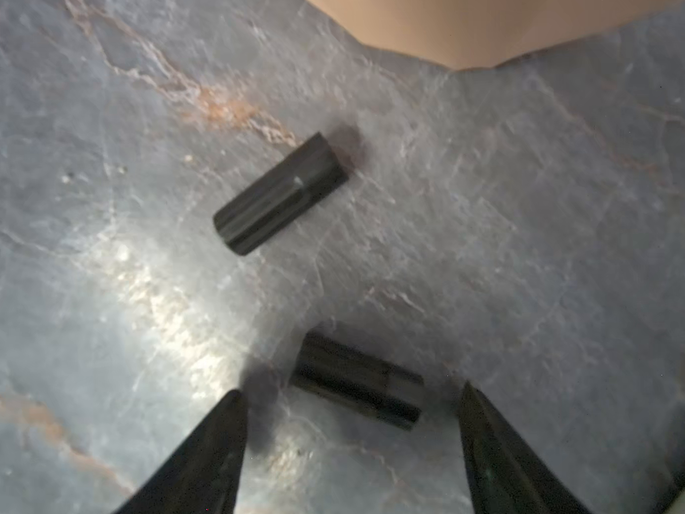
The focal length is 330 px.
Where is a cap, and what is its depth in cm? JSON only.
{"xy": [356, 380], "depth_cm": 9.1}
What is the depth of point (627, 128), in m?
0.094
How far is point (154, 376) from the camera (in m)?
0.096
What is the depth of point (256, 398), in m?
0.097
